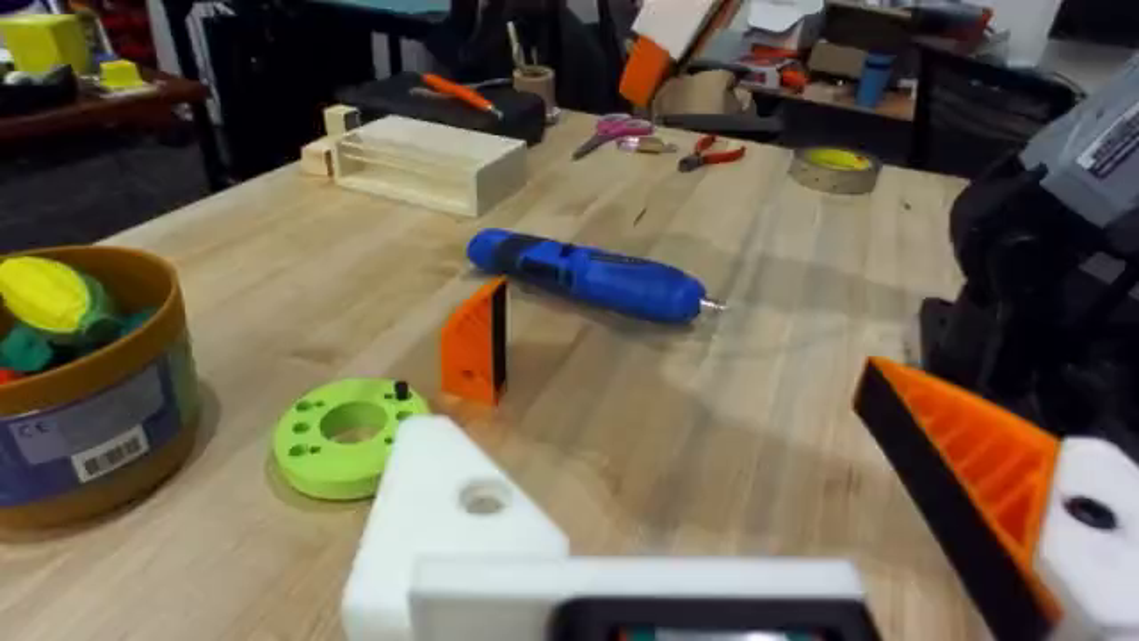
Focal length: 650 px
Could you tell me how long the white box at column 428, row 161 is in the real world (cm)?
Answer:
Roughly 21.5 cm at its longest.
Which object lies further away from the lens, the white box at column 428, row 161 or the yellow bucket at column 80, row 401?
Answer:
That's the white box.
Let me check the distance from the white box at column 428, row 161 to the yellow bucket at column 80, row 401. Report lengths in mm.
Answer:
They're about 445 mm apart.
